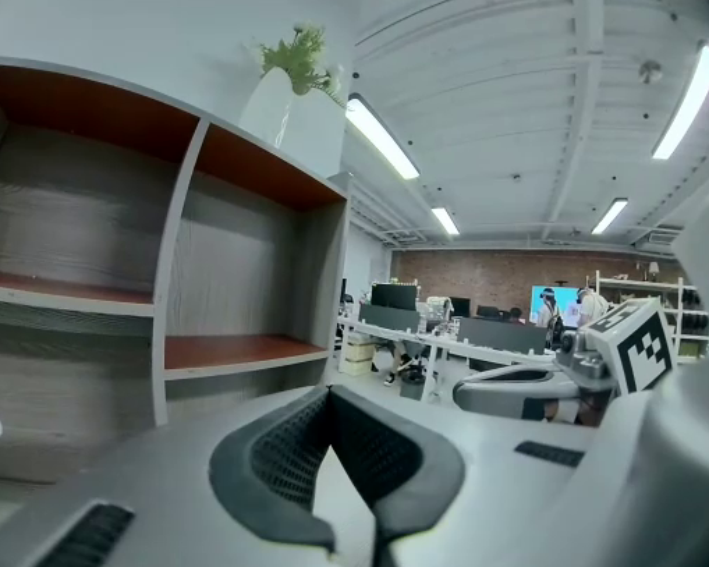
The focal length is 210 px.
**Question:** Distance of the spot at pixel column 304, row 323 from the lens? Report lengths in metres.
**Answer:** about 0.386 metres

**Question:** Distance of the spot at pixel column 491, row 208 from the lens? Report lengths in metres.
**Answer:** about 3.266 metres

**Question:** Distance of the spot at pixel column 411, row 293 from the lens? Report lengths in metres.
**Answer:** about 2.371 metres

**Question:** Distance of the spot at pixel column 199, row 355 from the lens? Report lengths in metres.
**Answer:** about 0.203 metres

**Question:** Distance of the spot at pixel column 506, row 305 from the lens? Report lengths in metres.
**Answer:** about 4.009 metres

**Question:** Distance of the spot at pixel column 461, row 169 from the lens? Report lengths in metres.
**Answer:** about 2.444 metres

